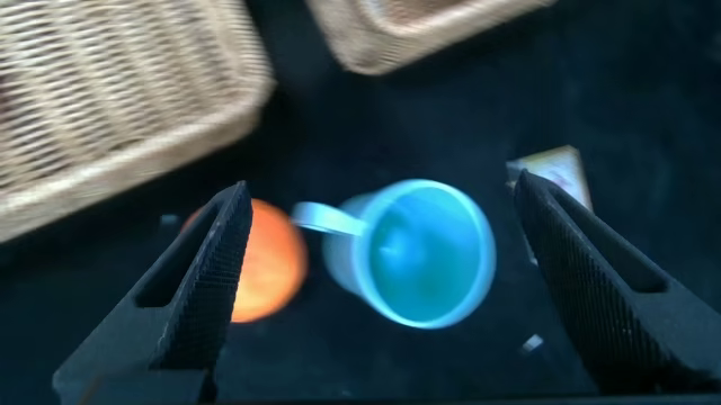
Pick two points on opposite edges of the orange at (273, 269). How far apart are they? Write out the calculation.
Physical span ≈ 5.9 cm
Edge pixels: (265, 316), (283, 212)
Apparent span = sqrt((283 - 265)^2 + (316 - 212)^2) = 106 px
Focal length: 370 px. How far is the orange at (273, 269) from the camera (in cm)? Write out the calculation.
Distance from the camera = focal length * physical span / apparent span = 370 * 5.9 / 106 = 20.6 cm
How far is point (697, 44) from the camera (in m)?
0.431
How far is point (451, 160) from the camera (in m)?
0.313
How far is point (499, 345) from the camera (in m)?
0.318
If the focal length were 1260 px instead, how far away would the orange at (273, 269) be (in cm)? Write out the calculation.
Distance from the camera = focal length * physical span / apparent span = 1260 * 5.9 / 106 = 70.1 cm
